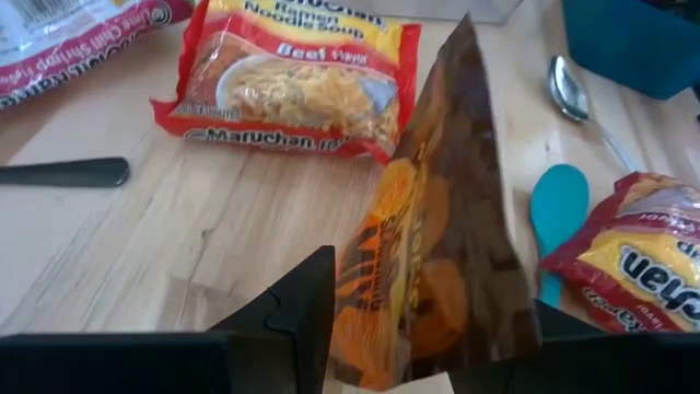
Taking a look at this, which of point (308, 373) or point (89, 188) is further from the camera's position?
point (89, 188)

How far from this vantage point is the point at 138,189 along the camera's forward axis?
0.560 ft

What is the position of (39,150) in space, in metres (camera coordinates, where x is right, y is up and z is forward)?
(-0.151, 0.024, 0.169)

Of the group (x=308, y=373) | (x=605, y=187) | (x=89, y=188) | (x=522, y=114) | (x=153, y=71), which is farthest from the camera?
(x=522, y=114)

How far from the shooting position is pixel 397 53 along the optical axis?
0.23m

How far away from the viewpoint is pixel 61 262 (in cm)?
14.6

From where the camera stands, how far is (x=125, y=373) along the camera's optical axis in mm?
35

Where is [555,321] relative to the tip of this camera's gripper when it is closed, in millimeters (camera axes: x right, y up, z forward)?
(26, -2, -48)

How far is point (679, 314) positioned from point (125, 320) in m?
0.24

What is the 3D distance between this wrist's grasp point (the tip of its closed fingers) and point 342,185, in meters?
0.10

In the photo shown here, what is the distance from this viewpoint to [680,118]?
1.110 feet

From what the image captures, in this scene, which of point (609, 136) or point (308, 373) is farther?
point (609, 136)

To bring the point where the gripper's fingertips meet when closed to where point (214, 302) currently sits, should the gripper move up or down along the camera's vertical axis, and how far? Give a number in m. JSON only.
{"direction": "down", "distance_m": 0.025}

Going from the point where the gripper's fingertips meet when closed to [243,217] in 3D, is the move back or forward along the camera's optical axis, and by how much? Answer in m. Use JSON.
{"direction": "forward", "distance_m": 0.067}

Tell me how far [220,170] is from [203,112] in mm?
32

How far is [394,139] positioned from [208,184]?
10.2 cm

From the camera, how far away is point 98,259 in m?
0.15

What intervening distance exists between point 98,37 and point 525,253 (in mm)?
265

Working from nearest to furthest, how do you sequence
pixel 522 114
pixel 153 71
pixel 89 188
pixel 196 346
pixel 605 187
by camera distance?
pixel 196 346 → pixel 89 188 → pixel 153 71 → pixel 605 187 → pixel 522 114

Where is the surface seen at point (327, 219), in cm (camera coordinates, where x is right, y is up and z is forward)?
(-1.3, -1.0, 18.8)

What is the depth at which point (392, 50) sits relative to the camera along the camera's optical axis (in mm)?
229

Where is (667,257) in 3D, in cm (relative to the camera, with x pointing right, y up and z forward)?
(15.5, -2.8, 17.2)

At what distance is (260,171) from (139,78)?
3.74 inches

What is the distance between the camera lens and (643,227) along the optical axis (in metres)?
0.19

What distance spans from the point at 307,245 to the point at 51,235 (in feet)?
0.36

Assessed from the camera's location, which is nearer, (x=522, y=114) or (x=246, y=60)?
(x=246, y=60)

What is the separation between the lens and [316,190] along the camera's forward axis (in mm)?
196
